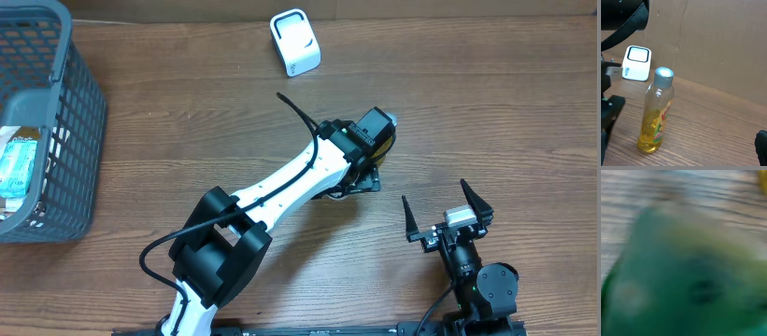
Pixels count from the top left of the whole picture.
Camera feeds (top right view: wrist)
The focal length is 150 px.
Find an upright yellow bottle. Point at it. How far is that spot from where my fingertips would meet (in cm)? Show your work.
Where the fingertips would meet: pixel (683, 137), depth ≈ 9.5 cm
Upright yellow bottle: pixel (656, 110), depth ≈ 24.7 cm
Forward = object depth - fingertip depth = 24.7 - 9.5 = 15.2 cm
Right of the fingertips ≈ -4.4 cm
Down from the fingertips ≈ 1.2 cm
Total distance = sqrt(forward^2 + right^2 + down^2) = sqrt(15.2^2 + (-4.4)^2 + 1.2^2) = 15.9 cm
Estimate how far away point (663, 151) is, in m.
0.298
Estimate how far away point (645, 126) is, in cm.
26.7
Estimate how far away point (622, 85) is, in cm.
47.7
